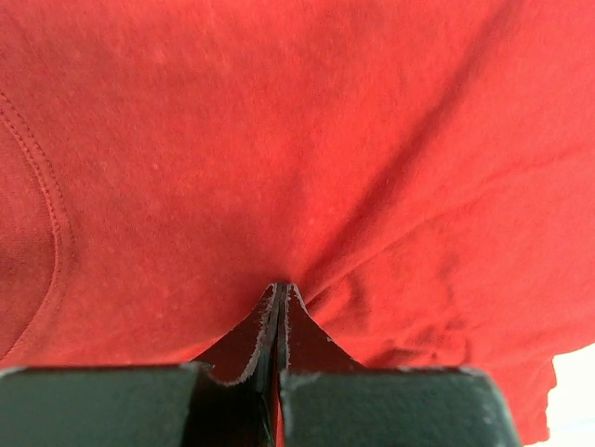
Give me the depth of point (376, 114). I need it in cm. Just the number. 12.9
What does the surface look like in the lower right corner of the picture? It looks plain and white, and is brightly lit.
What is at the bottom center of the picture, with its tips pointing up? It is a dark gripper with two tapered fingers that meet at the tips.
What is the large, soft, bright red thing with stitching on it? It is a piece of fabric, possibly a garment.
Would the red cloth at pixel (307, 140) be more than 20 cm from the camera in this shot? No.
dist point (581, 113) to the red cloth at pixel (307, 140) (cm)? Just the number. 10.7
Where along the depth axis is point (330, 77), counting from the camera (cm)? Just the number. 12.2
